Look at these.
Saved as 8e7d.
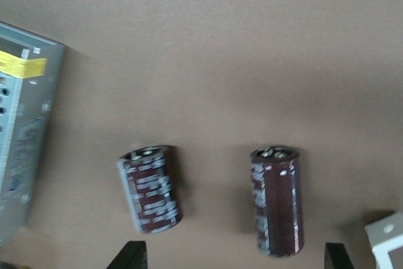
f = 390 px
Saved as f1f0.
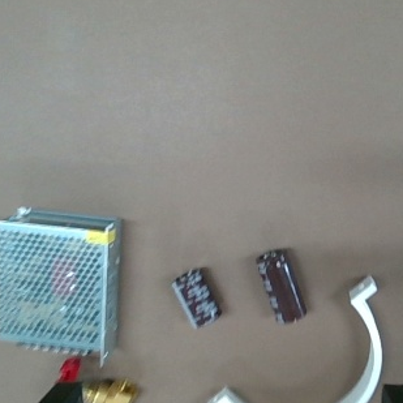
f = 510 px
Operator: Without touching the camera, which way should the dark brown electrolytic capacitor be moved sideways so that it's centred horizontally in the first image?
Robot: left
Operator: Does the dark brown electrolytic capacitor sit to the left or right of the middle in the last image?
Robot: right
